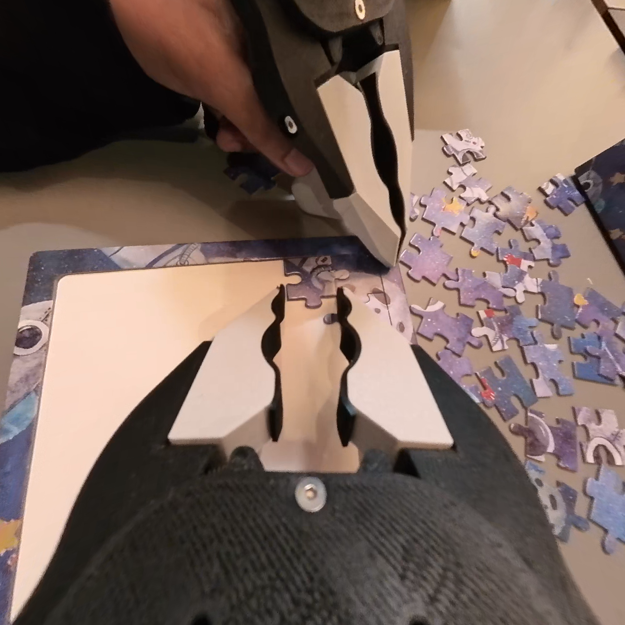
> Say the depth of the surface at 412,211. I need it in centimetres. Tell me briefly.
The range from the camera to the surface at 412,211 is 19.0 centimetres.
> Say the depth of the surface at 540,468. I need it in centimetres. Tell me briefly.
The range from the camera to the surface at 540,468 is 14.8 centimetres.
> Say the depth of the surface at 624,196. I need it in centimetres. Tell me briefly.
The range from the camera to the surface at 624,196 is 19.4 centimetres.
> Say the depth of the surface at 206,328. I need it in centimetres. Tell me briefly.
The range from the camera to the surface at 206,328 is 14.8 centimetres.
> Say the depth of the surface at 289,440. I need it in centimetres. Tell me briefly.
The range from the camera to the surface at 289,440 is 13.7 centimetres.
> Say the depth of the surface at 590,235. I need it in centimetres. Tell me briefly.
The range from the camera to the surface at 590,235 is 20.5 centimetres.
